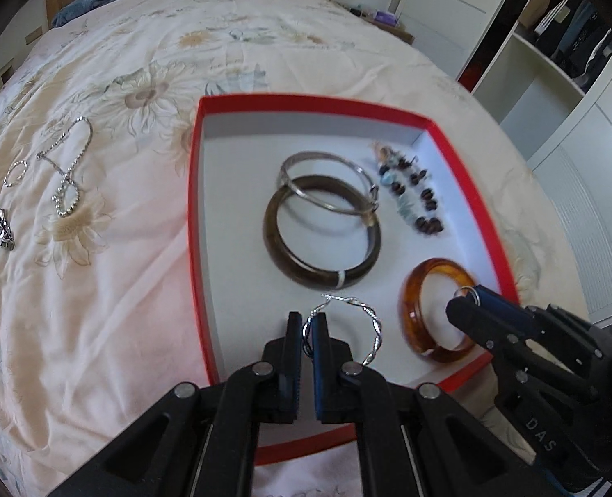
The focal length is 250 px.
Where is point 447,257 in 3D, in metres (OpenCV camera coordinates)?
(0.112, 0.006, 0.177)

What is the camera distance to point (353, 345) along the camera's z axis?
0.445 ft

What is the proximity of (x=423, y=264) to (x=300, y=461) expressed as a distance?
147mm

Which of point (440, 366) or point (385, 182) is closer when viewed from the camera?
point (440, 366)

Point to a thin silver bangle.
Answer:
[332, 208]

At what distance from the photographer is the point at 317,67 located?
248 mm

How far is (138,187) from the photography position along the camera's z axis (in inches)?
5.83

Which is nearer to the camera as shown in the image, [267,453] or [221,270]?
[267,453]

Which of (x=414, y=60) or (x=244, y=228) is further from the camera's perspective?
(x=414, y=60)

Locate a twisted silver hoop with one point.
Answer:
(371,326)

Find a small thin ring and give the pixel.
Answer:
[15,174]

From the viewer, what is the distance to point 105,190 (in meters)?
0.14

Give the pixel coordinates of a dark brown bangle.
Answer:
[286,259]

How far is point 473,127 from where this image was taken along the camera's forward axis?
10.32 inches

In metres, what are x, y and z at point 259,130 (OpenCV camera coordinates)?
(-0.036, -0.090, 0.175)

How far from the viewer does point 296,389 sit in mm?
74

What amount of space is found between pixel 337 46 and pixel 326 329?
16.71 inches

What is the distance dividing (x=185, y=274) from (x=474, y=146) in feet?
1.07

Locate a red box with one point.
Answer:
[196,206]

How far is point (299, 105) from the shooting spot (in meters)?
0.17

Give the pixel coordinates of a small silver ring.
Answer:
(465,293)

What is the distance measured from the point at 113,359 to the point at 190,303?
6.1 cm

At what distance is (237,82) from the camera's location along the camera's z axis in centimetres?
20.8
